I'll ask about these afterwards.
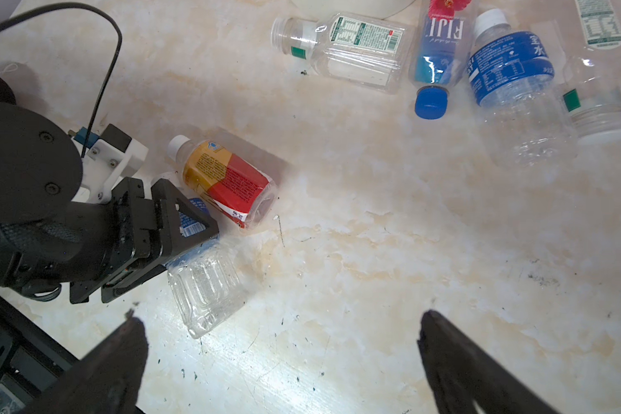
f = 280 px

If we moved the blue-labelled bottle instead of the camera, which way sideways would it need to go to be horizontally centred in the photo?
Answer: Left
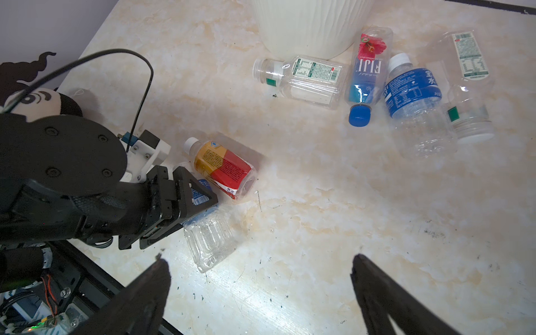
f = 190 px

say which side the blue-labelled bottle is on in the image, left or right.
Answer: Right
